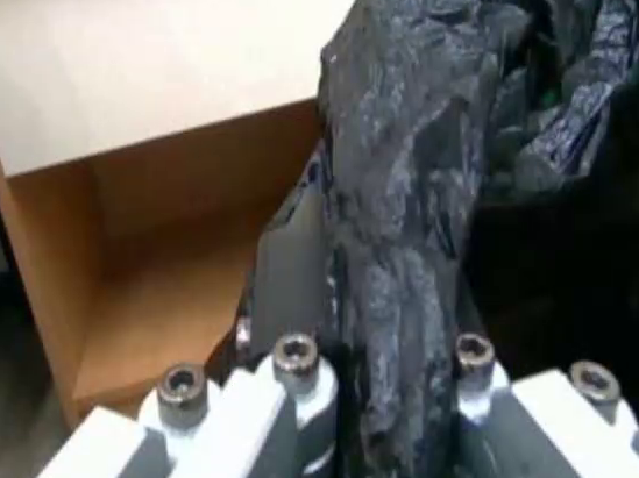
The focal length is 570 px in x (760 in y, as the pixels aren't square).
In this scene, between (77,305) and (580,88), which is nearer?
(580,88)

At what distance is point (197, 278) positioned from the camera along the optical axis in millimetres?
765

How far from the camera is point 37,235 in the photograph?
0.581 m

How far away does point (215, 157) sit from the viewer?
87.0 centimetres

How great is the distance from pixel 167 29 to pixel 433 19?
0.416 m

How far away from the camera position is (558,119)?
0.508 feet

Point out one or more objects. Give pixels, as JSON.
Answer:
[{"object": "black bag liner", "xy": [400, 271]}]

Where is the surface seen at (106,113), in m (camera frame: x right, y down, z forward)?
(-0.199, -0.088, 0.518)

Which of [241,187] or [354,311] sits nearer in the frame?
[354,311]

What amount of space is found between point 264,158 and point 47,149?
406 mm

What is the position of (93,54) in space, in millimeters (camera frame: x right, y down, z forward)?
(-203, -124, 497)

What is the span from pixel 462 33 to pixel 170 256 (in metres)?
0.727

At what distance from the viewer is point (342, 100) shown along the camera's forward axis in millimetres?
126

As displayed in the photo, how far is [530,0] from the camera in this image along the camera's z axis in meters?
0.145

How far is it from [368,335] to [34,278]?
1.812 feet

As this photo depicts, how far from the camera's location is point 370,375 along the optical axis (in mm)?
99

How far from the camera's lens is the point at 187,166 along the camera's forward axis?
0.866m

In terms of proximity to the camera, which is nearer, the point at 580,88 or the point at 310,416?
the point at 310,416
